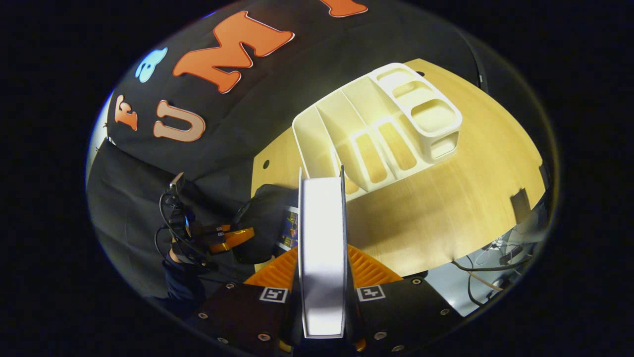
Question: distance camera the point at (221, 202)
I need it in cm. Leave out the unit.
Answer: 112.3

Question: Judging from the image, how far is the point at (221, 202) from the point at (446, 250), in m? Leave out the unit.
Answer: 1.391

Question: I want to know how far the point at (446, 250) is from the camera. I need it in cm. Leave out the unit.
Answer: 22.2

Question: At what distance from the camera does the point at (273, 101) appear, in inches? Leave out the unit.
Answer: 22.4

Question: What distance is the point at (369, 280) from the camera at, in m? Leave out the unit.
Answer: 0.081

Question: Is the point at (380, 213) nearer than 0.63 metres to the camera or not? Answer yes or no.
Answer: yes

